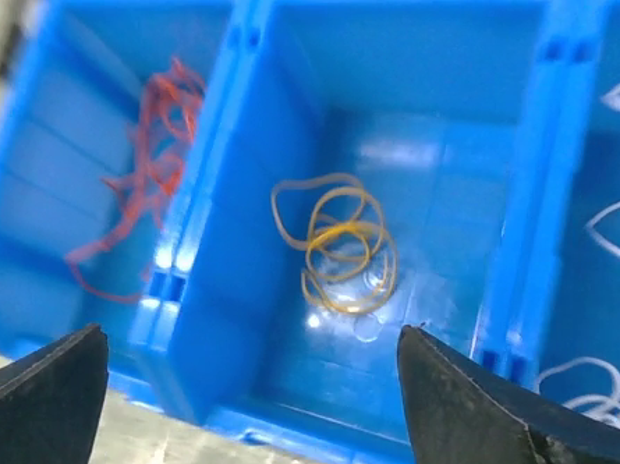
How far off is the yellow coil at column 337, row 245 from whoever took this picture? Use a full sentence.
The range from the camera to the yellow coil at column 337, row 245 is 35.6 cm.

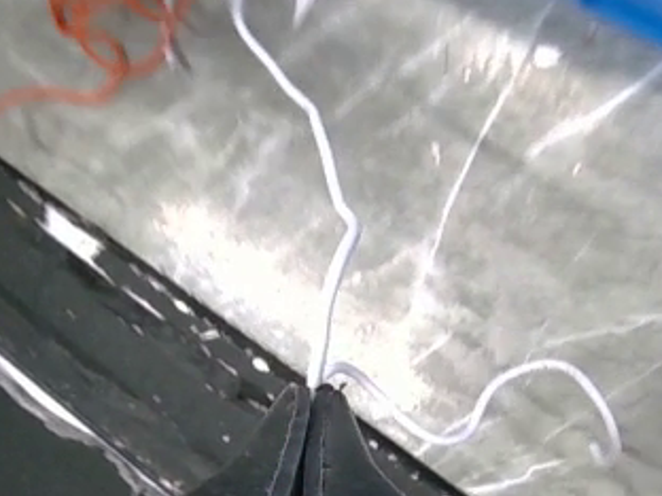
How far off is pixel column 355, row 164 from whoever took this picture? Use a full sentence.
The range from the camera to pixel column 355, row 164 is 29.0 cm.

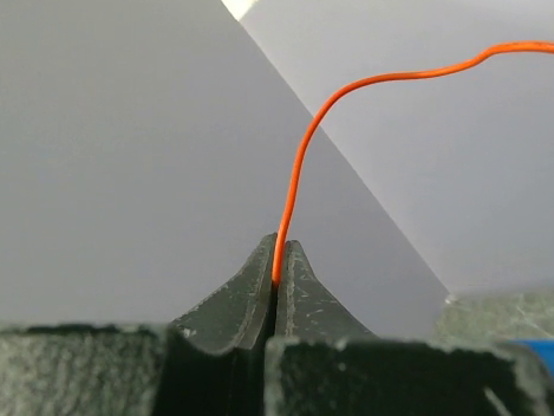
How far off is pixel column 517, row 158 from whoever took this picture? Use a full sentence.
The range from the camera to pixel column 517, row 158 is 87.3 cm.

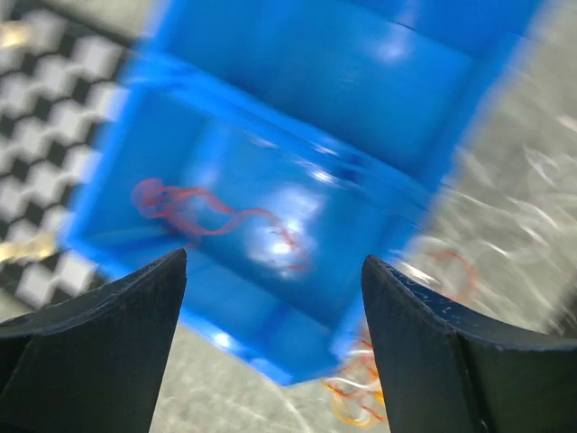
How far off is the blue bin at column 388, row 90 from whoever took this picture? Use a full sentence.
The range from the camera to the blue bin at column 388, row 90 is 32.0 cm.

